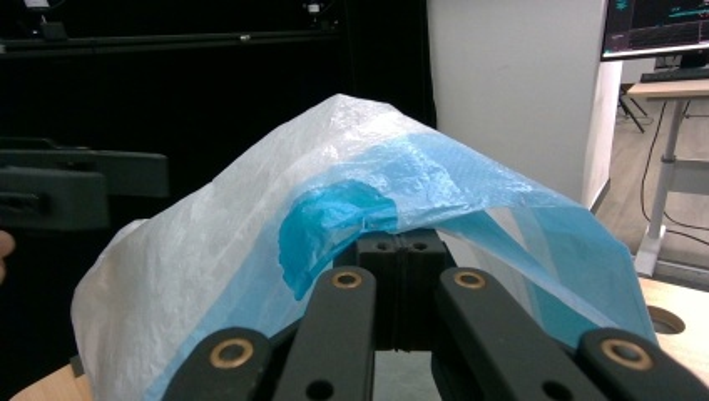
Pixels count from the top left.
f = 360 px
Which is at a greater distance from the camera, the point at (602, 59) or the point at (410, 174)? point at (602, 59)
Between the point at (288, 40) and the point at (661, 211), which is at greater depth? point at (661, 211)
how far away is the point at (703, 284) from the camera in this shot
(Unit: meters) 1.35
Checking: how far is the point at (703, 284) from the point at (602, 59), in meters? 0.95
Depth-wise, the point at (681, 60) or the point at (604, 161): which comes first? point at (681, 60)
